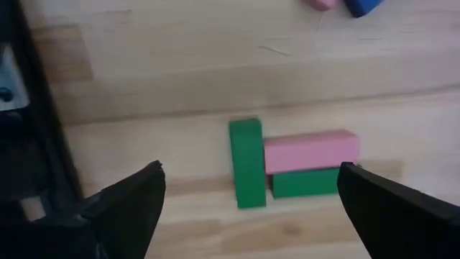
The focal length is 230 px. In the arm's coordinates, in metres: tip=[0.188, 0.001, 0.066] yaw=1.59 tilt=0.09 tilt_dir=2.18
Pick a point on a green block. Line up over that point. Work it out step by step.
Green block: at (246, 139)
Where the gripper would land: (239, 130)
Offset right in the image: about 0.006 m
Offset up in the image: about -0.007 m
Image right, in the arm's axes = (cos(yaw), sin(yaw)) = (cos(1.59), sin(1.59)) = (-0.019, 1.000)
Image up, in the arm's axes = (-sin(yaw), cos(yaw)) = (-1.000, -0.019)
Move = offset right * image right + offset up * image up = 0.006 * (-0.019, 1.000) + (-0.007) * (-1.000, -0.019) = (0.007, 0.006) m
Goal = tip + move = (0.188, 0.001) + (0.007, 0.006) = (0.195, 0.007) m
Distance to move = sqrt(0.007^2 + 0.006^2) = 0.009 m
Lined up before the move (within 0.02 m)? 0.009 < 0.02, so yes
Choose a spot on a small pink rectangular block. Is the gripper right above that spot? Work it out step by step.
Small pink rectangular block: at (317, 150)
Where the gripper would land: (239, 130)
Offset right in the image: about 0.061 m
Offset up in the image: about -0.017 m
Image right, in the arm's axes = (cos(yaw), sin(yaw)) = (cos(1.59), sin(1.59)) = (-0.019, 1.000)
Image up, in the arm's axes = (-sin(yaw), cos(yaw)) = (-1.000, -0.019)
Move = offset right * image right + offset up * image up = 0.061 * (-0.019, 1.000) + (-0.017) * (-1.000, -0.019) = (0.016, 0.061) m
Goal = tip + move = (0.188, 0.001) + (0.016, 0.061) = (0.204, 0.062) m
Distance to move = sqrt(0.016^2 + 0.061^2) = 0.063 m
Lined up (within 0.02 m)? 0.063 >= 0.02, so no
